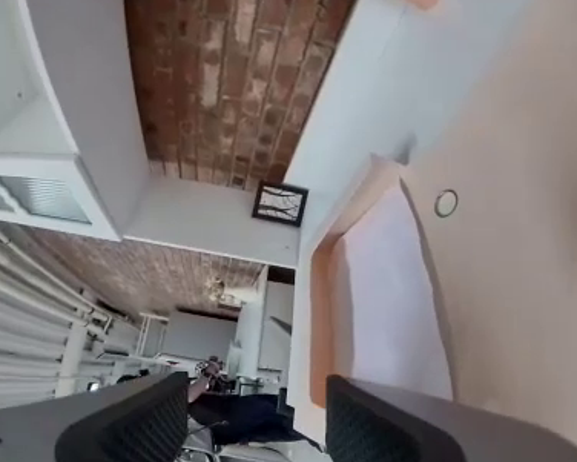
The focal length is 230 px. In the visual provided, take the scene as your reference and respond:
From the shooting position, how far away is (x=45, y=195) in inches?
15.53

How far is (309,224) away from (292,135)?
0.853 ft

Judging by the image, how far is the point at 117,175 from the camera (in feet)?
1.558

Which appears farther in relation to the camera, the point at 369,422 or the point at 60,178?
the point at 60,178

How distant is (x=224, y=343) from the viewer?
7.234ft

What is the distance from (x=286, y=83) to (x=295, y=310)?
571 millimetres

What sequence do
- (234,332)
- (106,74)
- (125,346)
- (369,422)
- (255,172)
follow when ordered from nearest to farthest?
(369,422)
(106,74)
(255,172)
(234,332)
(125,346)

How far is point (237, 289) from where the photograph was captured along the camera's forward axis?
50.90 inches

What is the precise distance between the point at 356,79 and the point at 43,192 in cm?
74.8

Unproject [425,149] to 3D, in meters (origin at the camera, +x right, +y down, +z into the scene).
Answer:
(0.168, -0.102, 0.270)

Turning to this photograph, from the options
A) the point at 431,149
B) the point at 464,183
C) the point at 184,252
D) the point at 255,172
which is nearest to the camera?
the point at 464,183

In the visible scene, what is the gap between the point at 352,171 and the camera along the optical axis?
0.469 m

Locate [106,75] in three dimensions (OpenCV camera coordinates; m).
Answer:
(-0.334, -0.318, 0.337)

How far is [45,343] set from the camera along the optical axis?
1.538 metres

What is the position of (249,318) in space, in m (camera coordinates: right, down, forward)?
(-0.248, 0.568, 1.429)

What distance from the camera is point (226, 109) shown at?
59.2 centimetres

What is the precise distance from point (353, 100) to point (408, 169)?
0.281 m

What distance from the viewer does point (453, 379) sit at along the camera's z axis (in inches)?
6.12

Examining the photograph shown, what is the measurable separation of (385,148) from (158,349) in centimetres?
316.7

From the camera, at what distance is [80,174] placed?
0.338 m

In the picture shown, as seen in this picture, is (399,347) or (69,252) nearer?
(399,347)

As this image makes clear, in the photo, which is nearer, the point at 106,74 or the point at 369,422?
the point at 369,422

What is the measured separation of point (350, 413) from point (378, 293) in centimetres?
24.5
